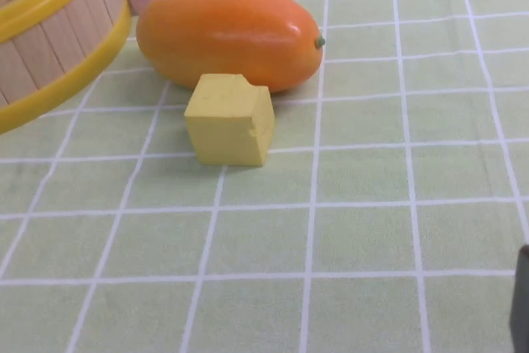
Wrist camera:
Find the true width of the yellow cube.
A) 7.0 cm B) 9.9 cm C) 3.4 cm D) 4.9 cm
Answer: D) 4.9 cm
